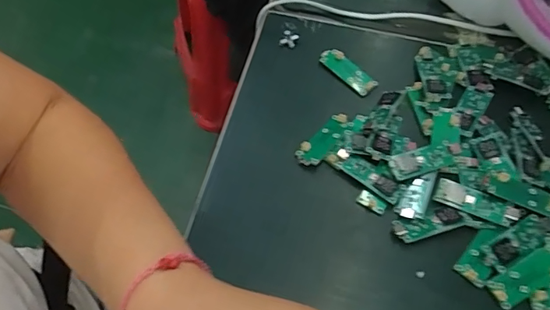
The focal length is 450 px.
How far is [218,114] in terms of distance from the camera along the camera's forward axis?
119.3 cm

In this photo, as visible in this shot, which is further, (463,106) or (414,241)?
(463,106)

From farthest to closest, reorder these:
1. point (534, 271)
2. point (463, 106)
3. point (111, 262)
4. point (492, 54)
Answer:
1. point (492, 54)
2. point (463, 106)
3. point (534, 271)
4. point (111, 262)

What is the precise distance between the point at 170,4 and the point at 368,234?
132.9 centimetres

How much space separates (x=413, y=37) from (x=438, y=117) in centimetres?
9.3

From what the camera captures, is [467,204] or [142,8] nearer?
[467,204]

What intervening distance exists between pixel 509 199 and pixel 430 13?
0.587 ft

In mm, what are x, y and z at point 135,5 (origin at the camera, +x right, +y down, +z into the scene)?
(-469, -504, 1528)

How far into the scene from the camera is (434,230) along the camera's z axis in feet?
0.958

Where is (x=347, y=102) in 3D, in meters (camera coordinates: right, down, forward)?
(0.056, -0.041, 0.351)

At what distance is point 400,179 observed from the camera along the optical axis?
310 mm

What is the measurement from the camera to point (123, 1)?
1540mm

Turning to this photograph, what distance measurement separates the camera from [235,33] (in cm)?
94.6

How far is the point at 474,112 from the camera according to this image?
1.099ft

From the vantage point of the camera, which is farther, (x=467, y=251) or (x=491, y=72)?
(x=491, y=72)

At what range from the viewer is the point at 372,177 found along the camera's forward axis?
1.023 ft

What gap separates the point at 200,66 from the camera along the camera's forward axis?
1.120 metres

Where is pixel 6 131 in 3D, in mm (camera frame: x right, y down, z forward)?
(-148, -13, 249)

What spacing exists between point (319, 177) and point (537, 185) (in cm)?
14.8

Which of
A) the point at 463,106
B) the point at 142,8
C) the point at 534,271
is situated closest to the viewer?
the point at 534,271

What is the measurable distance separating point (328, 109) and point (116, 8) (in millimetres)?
1436

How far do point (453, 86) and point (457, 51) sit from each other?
0.038 meters

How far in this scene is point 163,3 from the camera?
1.475 m
